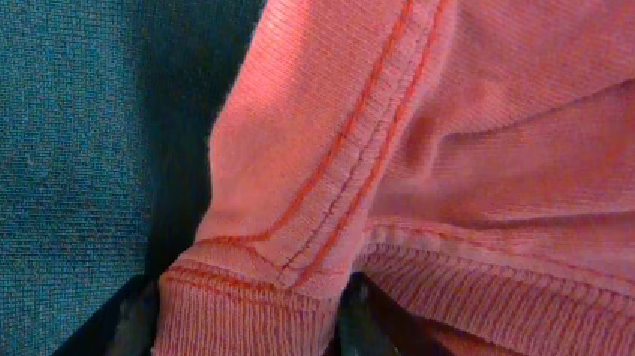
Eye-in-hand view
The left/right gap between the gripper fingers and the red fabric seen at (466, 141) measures 38 mm to the right.
